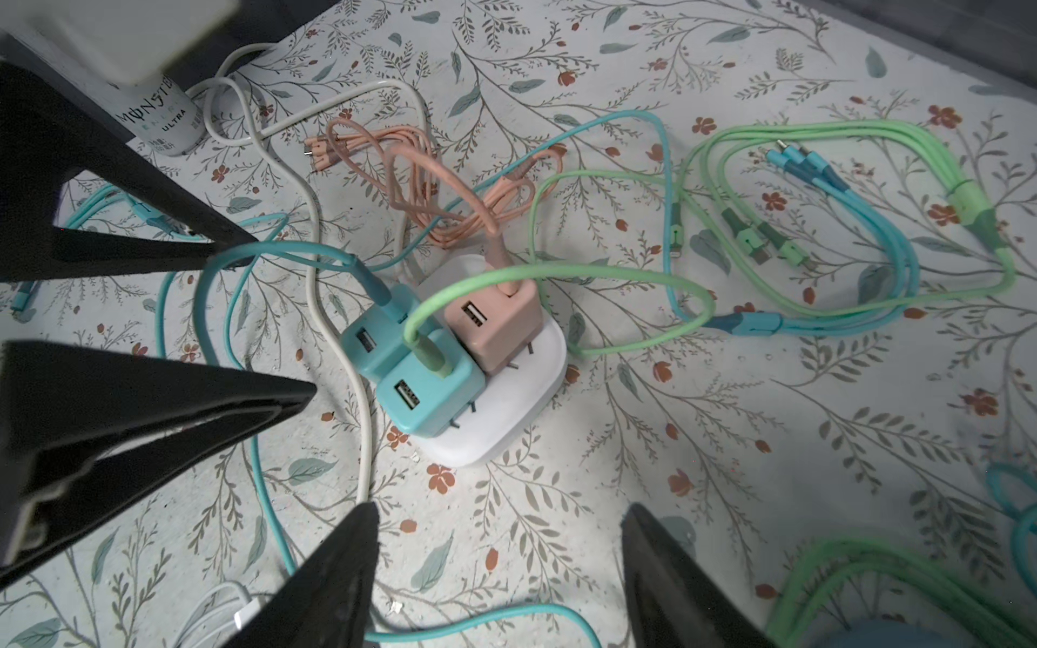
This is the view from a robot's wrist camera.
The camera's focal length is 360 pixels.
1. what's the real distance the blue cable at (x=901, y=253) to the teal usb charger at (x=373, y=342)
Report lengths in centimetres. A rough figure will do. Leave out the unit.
28
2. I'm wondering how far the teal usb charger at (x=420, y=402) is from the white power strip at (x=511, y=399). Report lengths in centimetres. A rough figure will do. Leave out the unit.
6
